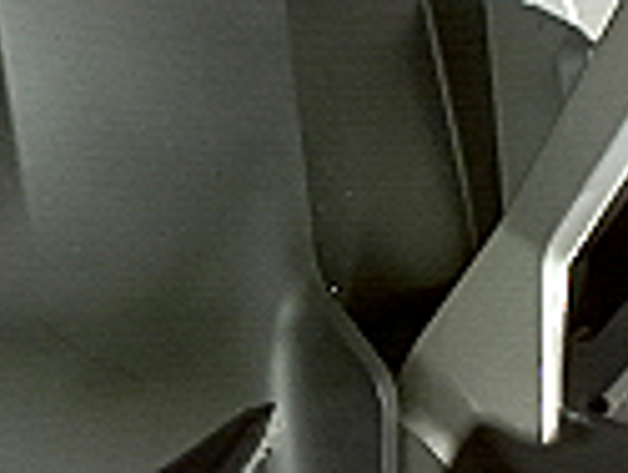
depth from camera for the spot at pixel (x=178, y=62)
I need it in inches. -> 7.5 in
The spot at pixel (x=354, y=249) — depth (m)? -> 0.290 m
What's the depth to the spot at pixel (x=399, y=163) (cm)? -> 32.2 cm
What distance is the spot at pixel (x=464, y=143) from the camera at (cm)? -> 36.1 cm
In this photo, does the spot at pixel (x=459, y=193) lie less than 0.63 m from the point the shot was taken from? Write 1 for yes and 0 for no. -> 1
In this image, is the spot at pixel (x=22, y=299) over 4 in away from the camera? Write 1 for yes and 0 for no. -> 1
